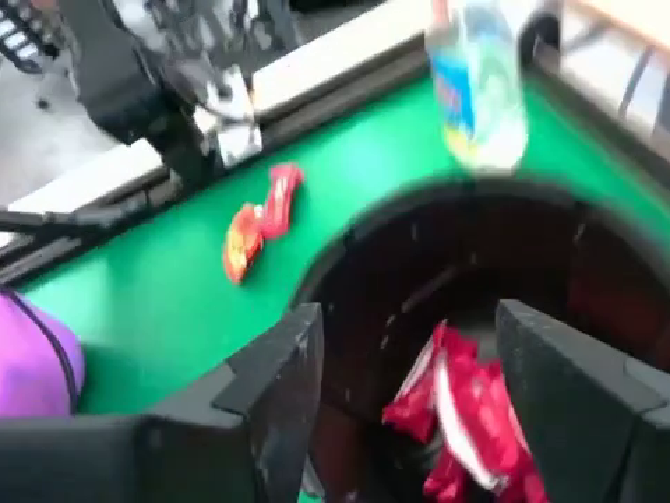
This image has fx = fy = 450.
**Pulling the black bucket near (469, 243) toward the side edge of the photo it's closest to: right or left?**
right

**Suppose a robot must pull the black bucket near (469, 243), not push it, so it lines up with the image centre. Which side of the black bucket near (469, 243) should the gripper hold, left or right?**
left

